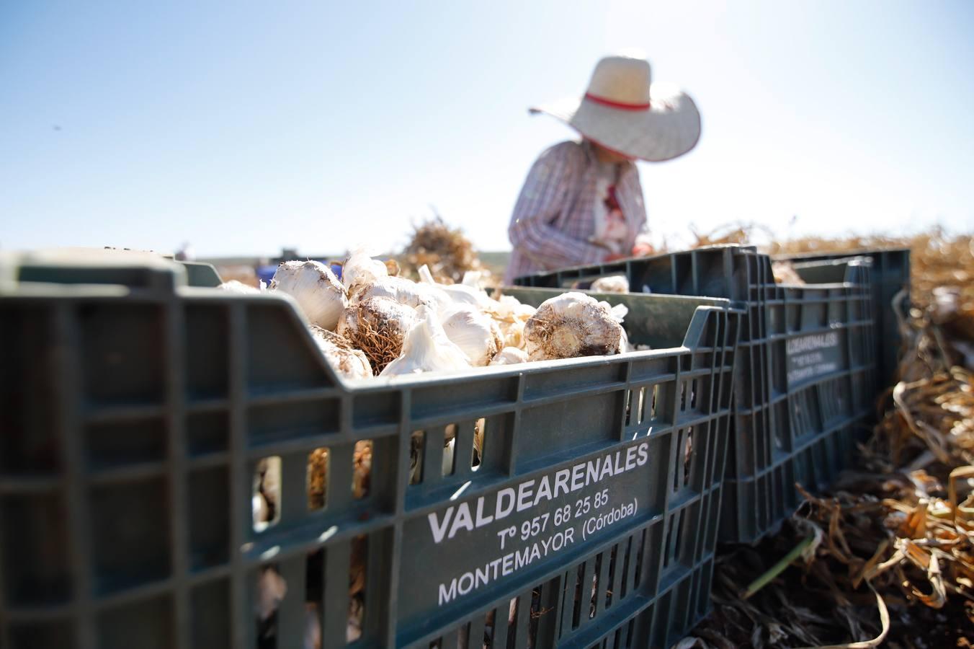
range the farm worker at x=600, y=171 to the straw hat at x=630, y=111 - 16.0cm
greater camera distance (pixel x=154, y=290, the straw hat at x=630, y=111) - the straw hat at x=630, y=111
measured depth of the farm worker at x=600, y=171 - 172.9cm
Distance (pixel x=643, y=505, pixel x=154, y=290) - 61.8cm
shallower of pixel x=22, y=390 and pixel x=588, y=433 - pixel x=22, y=390
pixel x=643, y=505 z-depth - 85.0cm
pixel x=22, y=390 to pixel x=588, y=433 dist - 54.0cm
